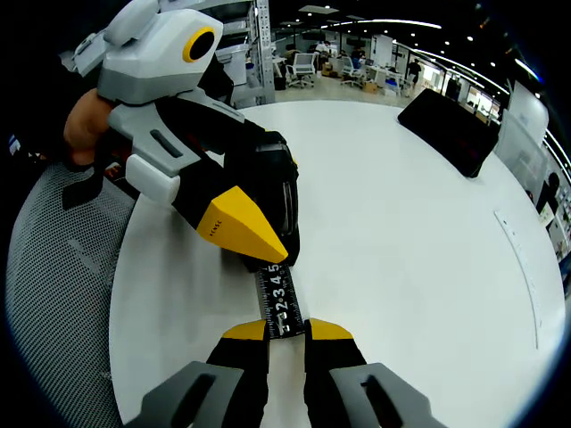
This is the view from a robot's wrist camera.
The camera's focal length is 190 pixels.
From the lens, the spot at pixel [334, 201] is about 197 mm away.
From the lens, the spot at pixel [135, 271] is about 155 mm away.
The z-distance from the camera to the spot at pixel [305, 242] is 170 mm.
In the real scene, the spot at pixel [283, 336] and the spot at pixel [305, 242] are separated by 88 mm, point to point.
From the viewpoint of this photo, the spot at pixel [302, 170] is 232 mm away.
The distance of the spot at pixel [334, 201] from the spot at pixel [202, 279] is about 152 mm.
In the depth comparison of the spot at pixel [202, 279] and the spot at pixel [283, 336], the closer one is the spot at pixel [283, 336].
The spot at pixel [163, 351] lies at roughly 109 mm from the camera.
